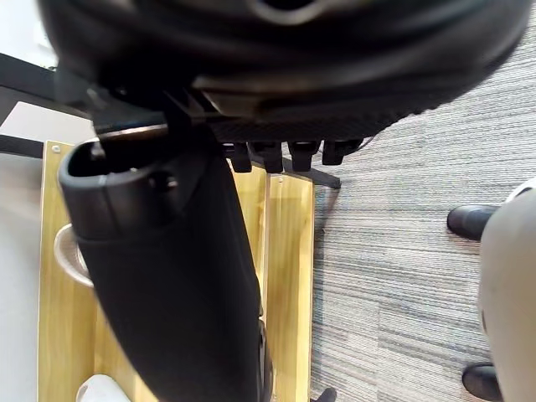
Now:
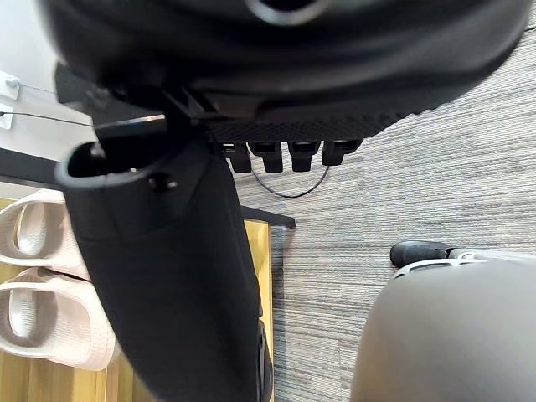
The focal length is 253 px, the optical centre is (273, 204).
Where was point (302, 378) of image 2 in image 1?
[338, 334]
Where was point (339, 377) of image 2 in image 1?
[377, 337]
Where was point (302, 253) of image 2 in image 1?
[346, 215]
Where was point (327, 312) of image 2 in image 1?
[369, 275]
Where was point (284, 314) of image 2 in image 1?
[323, 274]
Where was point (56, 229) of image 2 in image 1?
hidden
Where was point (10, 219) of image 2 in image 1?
hidden
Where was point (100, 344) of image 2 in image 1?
hidden
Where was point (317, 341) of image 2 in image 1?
[356, 302]
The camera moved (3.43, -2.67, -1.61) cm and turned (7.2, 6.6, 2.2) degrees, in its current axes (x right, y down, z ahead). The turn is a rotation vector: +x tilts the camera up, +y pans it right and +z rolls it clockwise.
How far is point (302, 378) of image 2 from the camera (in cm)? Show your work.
Match in image 1: (338, 334)
Lens distortion: small
Corrected for the turn = (338, 334) rotated by (-7.2, -6.6, -2.2) degrees = (317, 371)
Disparity in x = 317 - 302 = 15 px
Pixels from centre = 317 - 273 = 44 px
Depth = (focal length · move right - pixels from centre · move ahead) / disparity = (253 · 3.43 - 44 · (-1.61)) / 15 = (867.79 - (-70.84)) / 15 = 938.63 / 15 = 62.6 cm
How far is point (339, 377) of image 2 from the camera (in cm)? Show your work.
Match in image 1: (377, 337)
Lens distortion: small
Corrected for the turn = (377, 337) rotated by (-7.2, -6.6, -2.2) degrees = (356, 370)
Disparity in x = 356 - 339 = 17 px
Pixels from centre = 356 - 273 = 83 px
Depth = (focal length · move right - pixels from centre · move ahead) / disparity = (253 · 3.43 - 83 · (-1.61)) / 17 = (867.79 - (-133.63)) / 17 = 1001.42 / 17 = 58.9 cm
